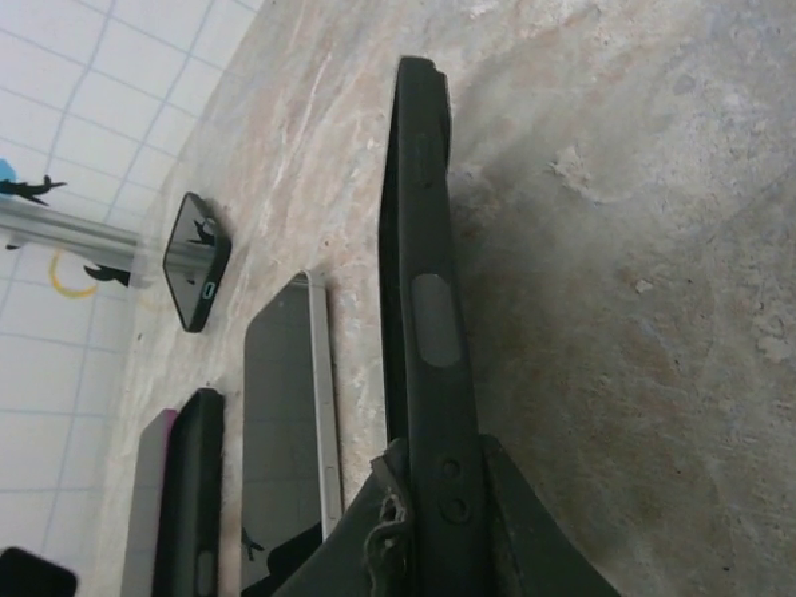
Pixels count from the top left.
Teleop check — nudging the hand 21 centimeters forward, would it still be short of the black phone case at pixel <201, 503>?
No.
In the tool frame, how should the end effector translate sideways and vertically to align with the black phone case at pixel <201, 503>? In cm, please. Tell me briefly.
Move 12.1 centimeters to the left and 14.6 centimeters down.
